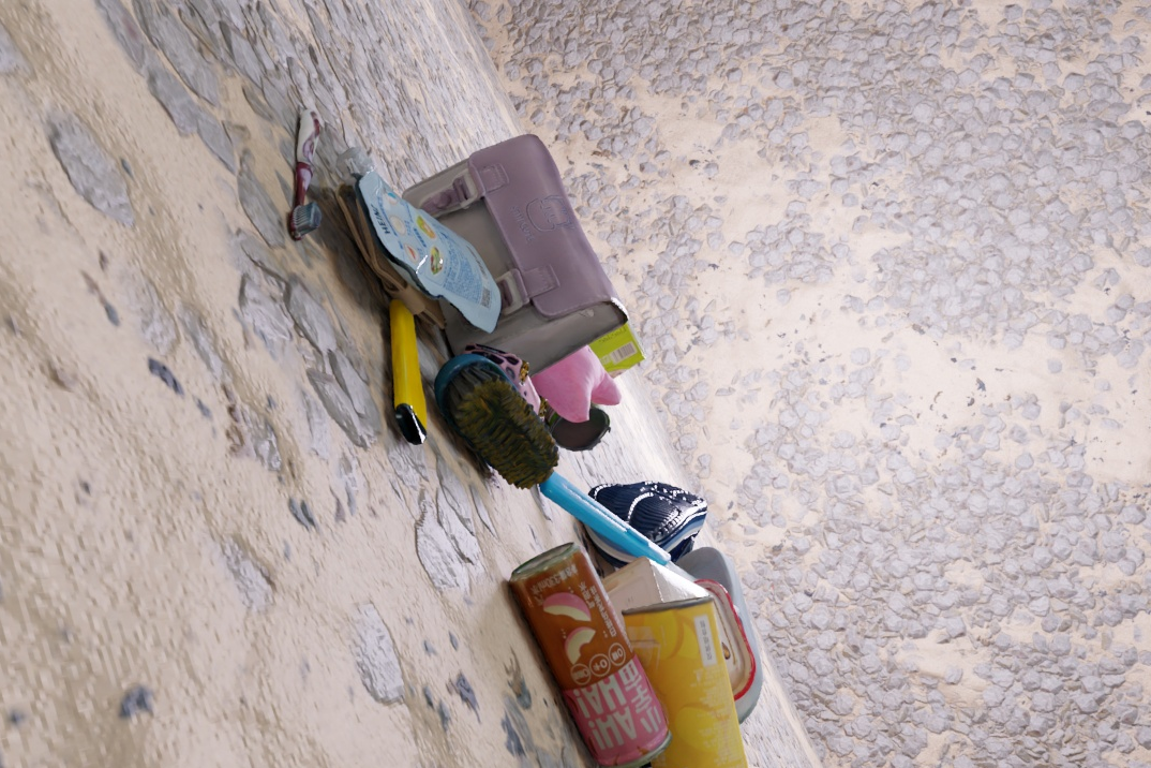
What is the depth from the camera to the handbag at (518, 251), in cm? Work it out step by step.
Opposite edges: (457, 163), (554, 364)
True size across the view ≈ 19.7 cm
Size in the image = √((554 − 457)² + (364 − 163)²) = 223 px
Focal length ≈ 980 px
Depth = focal length × true size / size in the image = 980 × 19.7 / 223 = 86.6 cm
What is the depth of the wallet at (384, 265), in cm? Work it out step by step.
Opposite edges: (338, 186), (442, 327)
True size across the view ≈ 13.1 cm
Size in the image = √((442 − 338)² + (327 − 186)²) = 175 px
Depth = focal length × true size / size in the image = 980 × 13.1 / 175 = 73.4 cm
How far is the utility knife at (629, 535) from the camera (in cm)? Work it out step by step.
Opposite edges: (547, 475), (698, 585)
True size across the view ≈ 17.2 cm
Size in the image = √((698 − 547)² + (585 − 475)²) = 187 px
Depth = focal length × true size / size in the image = 980 × 17.2 / 187 = 90.1 cm
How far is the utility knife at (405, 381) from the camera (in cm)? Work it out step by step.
Opposite edges: (399, 299), (413, 444)
True size across the view ≈ 9.7 cm
Size in the image = √((413 − 399)² + (444 − 299)²) = 146 px
Depth = focal length × true size / size in the image = 980 × 9.7 / 146 = 65.1 cm
